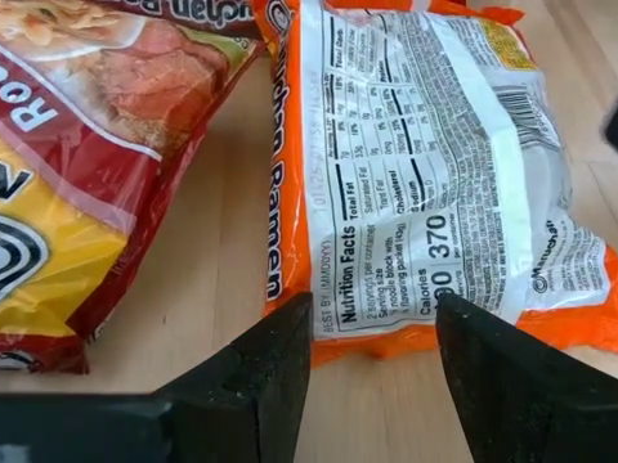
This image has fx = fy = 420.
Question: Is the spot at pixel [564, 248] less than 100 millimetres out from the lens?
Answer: no

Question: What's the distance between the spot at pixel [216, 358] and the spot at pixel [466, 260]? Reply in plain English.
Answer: The 3D distance between the spot at pixel [216, 358] and the spot at pixel [466, 260] comes to 7.0 centimetres.

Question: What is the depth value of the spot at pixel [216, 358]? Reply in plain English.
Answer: The estimated depth of the spot at pixel [216, 358] from the camera is 7.0 centimetres.

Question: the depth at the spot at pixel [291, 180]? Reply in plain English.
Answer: The range from the camera to the spot at pixel [291, 180] is 11.5 centimetres.

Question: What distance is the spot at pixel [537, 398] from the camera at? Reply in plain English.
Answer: From where the picture was taken, the spot at pixel [537, 398] is about 5.9 centimetres away.

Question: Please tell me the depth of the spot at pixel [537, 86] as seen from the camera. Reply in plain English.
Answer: The distance from the camera to the spot at pixel [537, 86] is 14.3 centimetres.

